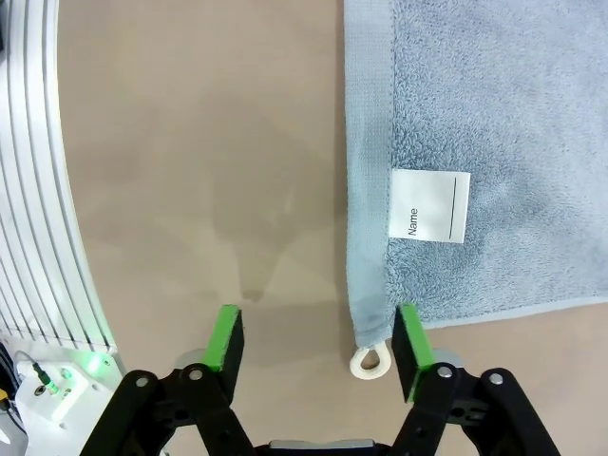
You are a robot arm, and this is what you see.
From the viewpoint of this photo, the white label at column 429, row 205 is six inches away.
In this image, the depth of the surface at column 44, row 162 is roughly eleven inches.
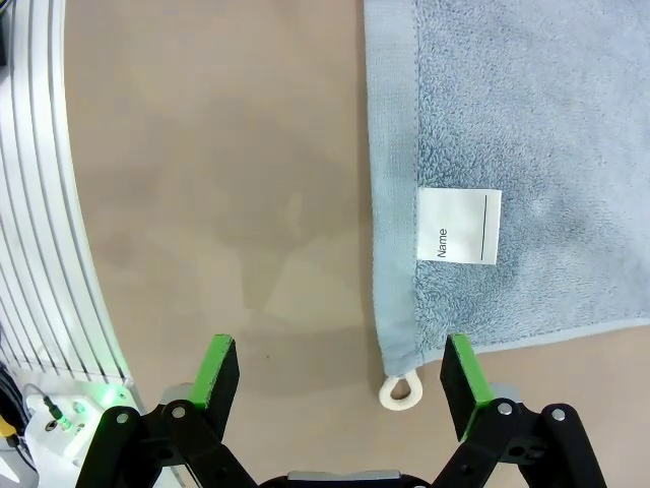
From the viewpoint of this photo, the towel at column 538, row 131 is five inches away.
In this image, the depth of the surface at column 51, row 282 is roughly thirteen inches.
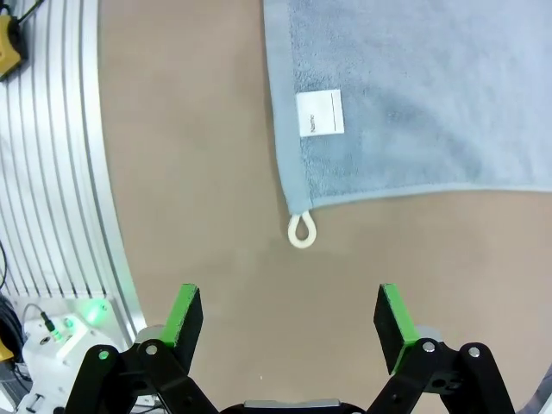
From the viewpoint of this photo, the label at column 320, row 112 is nine inches away.
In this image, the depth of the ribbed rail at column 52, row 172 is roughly fourteen inches.
